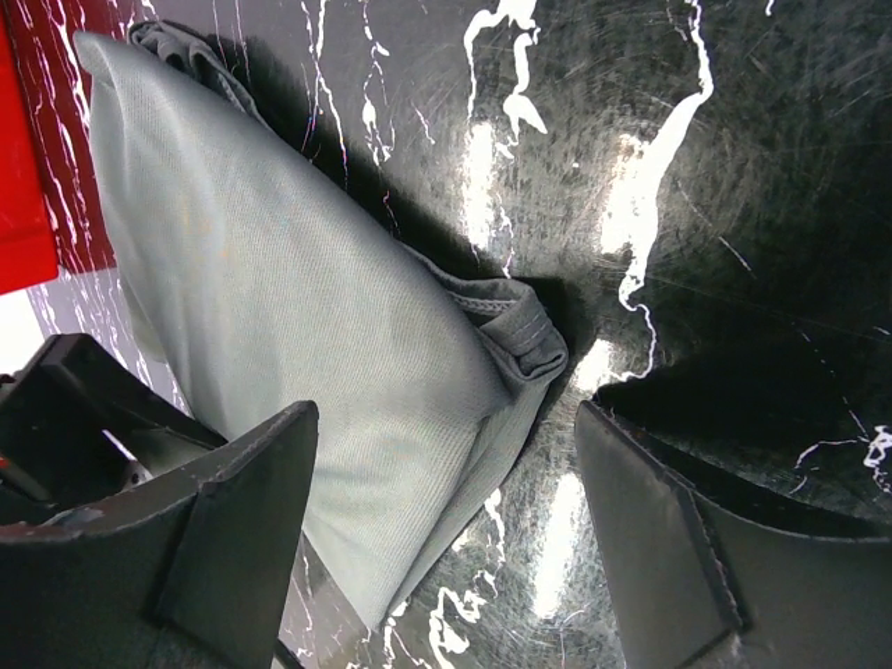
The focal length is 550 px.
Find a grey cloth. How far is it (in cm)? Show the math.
Pixel: (276, 298)
Edge pixels: (104, 36), (484, 500)
Size in the image = √((484 − 104)² + (500 − 36)²) = 600 px
True size ≈ 22.8 cm
Depth = focal length × true size ÷ size in the image = 550 × 22.8 ÷ 600 = 20.9 cm
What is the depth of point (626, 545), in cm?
10.9
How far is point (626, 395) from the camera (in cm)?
14.1
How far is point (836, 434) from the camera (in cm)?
11.0
